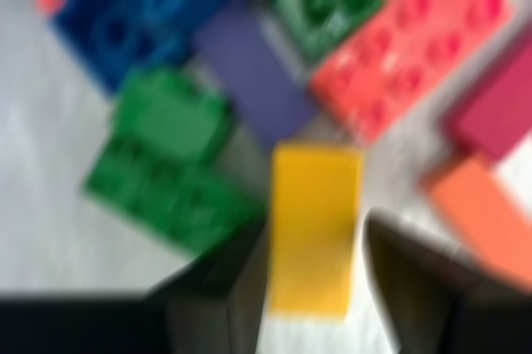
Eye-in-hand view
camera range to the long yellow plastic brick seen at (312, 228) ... 109 millimetres
